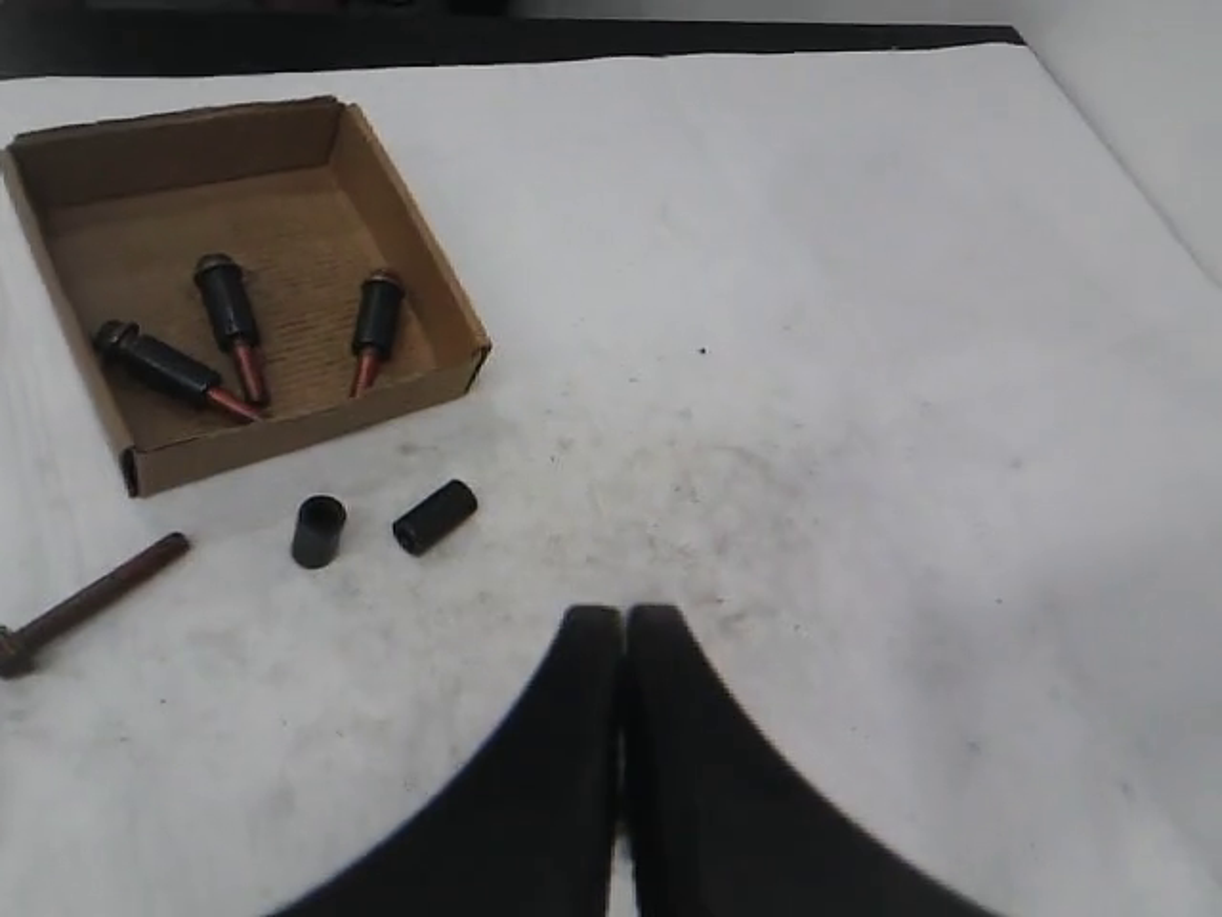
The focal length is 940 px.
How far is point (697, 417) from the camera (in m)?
0.49
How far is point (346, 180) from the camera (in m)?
0.48
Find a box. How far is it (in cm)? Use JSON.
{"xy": [306, 430], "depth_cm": 39.3}
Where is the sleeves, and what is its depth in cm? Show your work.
Location: (434, 518)
Opposite edges: (399, 545), (471, 491)
Span in the image = √((471 - 399)² + (545 - 491)²) = 90 px
True span ≈ 3.7 cm
Depth = focal length · true span / span in the image = 940 · 3.7 / 90 = 38.6 cm
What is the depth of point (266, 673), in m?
0.36
